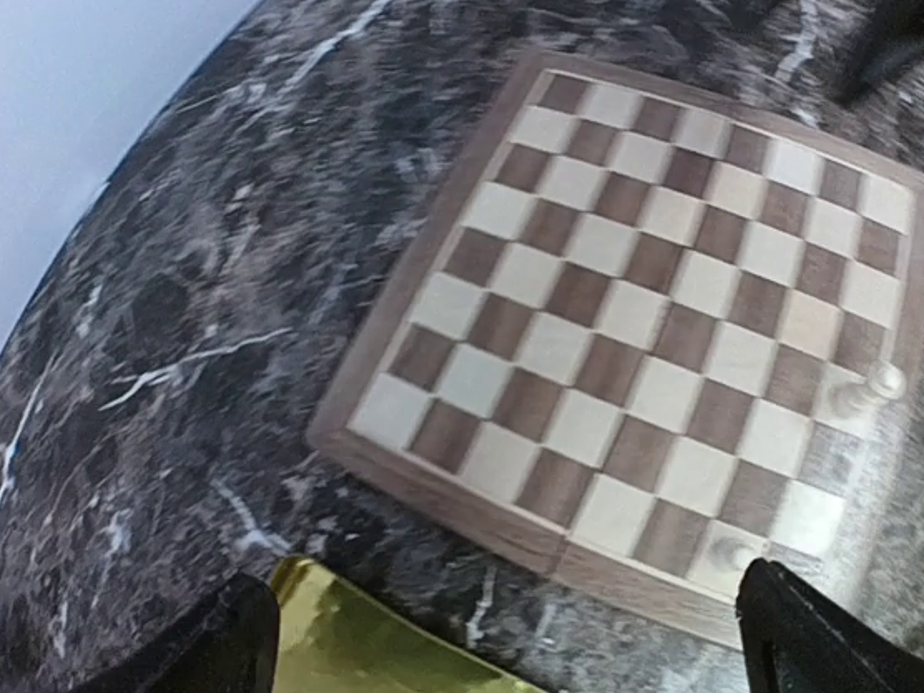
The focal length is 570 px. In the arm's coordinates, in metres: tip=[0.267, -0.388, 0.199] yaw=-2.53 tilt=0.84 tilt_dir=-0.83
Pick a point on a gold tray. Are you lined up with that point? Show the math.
Gold tray: at (346, 648)
Spot straight below the gripper: (562, 567)
Error right in the picture ≈ -0.116 m
Error up in the picture ≈ -0.049 m
Picture right, in the arm's axes = (cos(yaw), sin(yaw)) = (cos(-2.53), sin(-2.53)) = (-0.819, -0.574)
Picture up, in the arm's axes = (-sin(yaw), cos(yaw)) = (0.574, -0.819)
Move = error right · picture right + error up · picture up = -0.116 · (-0.819, -0.574) + (-0.049) · (0.574, -0.819) = (0.067, 0.107) m
New position = tip + move = (0.267, -0.388) + (0.067, 0.107) = (0.334, -0.281) m
Distance to move = √(0.067² + 0.107²) = 0.126 m
Lined up (within 0.02 m)? 0.126 ≥ 0.02, so no
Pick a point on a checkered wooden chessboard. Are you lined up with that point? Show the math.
Checkered wooden chessboard: at (645, 283)
Spot straight below the gripper: (562, 567)
Error right in the picture ≈ 0.049 m
Error up in the picture ≈ 0.136 m
Picture right, in the arm's axes = (cos(yaw), sin(yaw)) = (cos(-2.53), sin(-2.53)) = (-0.819, -0.574)
Picture up, in the arm's axes = (-sin(yaw), cos(yaw)) = (0.574, -0.819)
Move = error right · picture right + error up · picture up = 0.049 · (-0.819, -0.574) + 0.136 · (0.574, -0.819) = (0.038, -0.140) m
New position = tip + move = (0.267, -0.388) + (0.038, -0.140) = (0.305, -0.528) m
Distance to move = √(0.038² + (-0.140)²) = 0.145 m
Lined up (within 0.02 m)? 0.145 ≥ 0.02, so no
